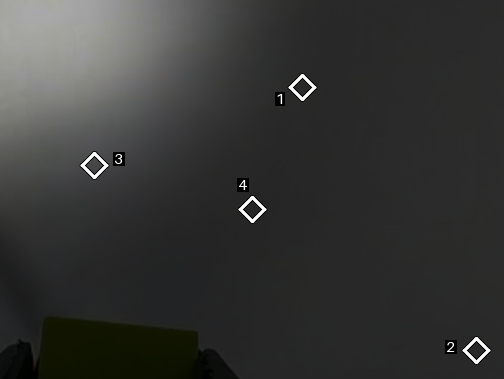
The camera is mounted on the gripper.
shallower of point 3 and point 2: point 3
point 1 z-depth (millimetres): 313
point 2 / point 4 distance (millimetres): 142
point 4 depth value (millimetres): 309
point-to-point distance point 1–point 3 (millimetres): 98
